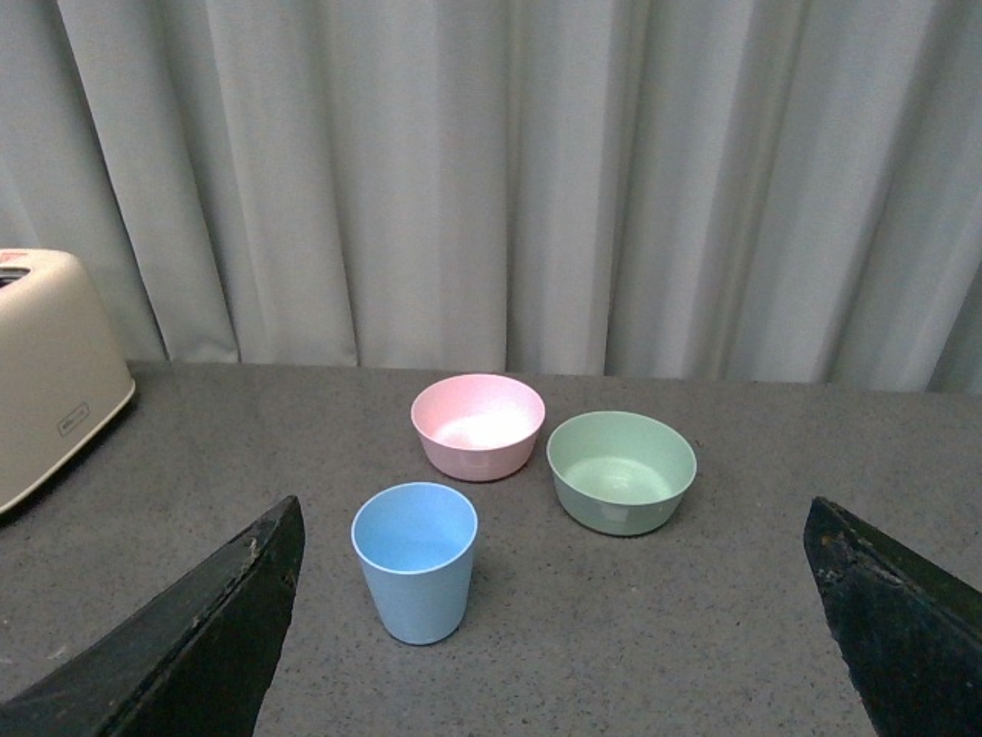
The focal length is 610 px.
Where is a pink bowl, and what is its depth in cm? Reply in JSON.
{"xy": [477, 427], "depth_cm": 60.3}
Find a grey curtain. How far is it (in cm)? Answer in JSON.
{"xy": [507, 171], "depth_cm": 60.8}
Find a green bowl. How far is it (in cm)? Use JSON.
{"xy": [620, 472], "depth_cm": 54.1}
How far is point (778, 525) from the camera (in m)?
0.490
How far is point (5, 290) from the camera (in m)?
0.491
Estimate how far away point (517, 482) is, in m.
0.534
